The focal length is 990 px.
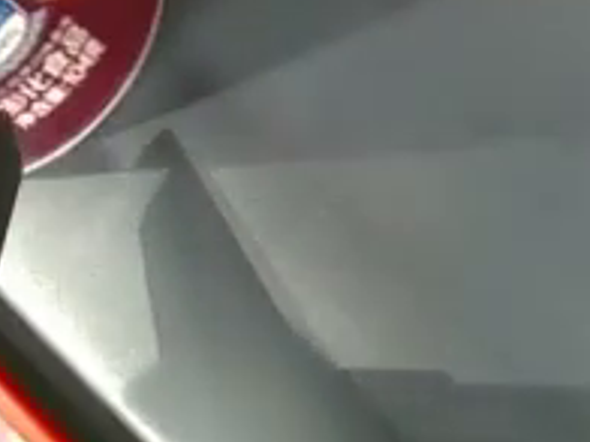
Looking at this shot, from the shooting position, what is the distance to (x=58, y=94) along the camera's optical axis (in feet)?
0.465

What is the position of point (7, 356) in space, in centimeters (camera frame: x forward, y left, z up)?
(15.9, 4.6, -2.1)

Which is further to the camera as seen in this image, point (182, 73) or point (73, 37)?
point (182, 73)

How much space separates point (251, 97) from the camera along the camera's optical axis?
0.508 ft

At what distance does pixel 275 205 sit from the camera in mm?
151

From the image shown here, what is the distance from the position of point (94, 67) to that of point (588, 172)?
7.5cm

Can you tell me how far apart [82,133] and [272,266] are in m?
0.037

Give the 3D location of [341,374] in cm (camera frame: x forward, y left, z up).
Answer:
(14.6, -0.7, -2.2)

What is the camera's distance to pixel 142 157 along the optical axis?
156 mm

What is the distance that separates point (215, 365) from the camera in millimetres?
149

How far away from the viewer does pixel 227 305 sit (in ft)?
0.492

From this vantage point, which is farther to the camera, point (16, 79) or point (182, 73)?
point (182, 73)

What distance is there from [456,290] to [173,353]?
4.4 cm

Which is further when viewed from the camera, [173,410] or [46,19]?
[173,410]

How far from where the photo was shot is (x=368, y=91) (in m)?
0.153

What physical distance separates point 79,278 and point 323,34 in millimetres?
54

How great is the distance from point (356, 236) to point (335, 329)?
0.014m

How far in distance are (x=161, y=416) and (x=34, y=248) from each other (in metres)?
0.034

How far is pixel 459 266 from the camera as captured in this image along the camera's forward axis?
146mm

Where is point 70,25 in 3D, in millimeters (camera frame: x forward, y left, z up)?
(132, 30, 26)

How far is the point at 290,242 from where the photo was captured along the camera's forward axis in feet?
0.492
